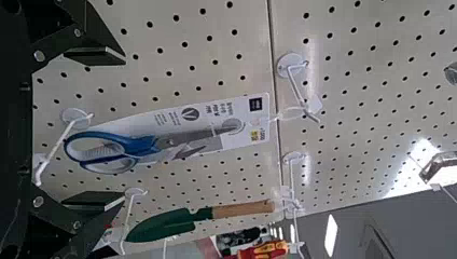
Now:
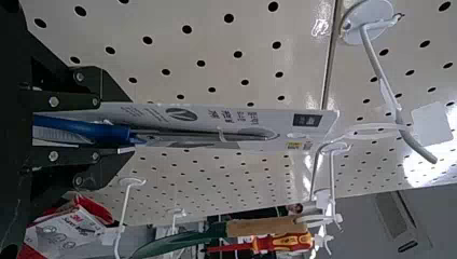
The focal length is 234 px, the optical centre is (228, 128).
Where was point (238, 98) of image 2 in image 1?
hidden
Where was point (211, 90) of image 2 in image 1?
hidden
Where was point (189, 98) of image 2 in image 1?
hidden
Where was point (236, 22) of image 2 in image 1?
[219, 64]
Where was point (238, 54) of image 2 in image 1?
[221, 83]
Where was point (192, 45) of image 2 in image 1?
[194, 77]
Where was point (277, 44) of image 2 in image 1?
[243, 77]
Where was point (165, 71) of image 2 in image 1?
[176, 93]
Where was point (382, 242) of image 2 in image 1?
out of view
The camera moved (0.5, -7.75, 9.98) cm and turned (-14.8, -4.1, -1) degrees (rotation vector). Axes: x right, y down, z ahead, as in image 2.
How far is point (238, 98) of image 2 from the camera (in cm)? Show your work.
In image 1: hidden, so can't triangulate
Depth by eye ≈ 21.3 cm
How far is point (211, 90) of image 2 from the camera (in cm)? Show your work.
In image 1: hidden, so can't triangulate
Depth by eye ≈ 20.3 cm
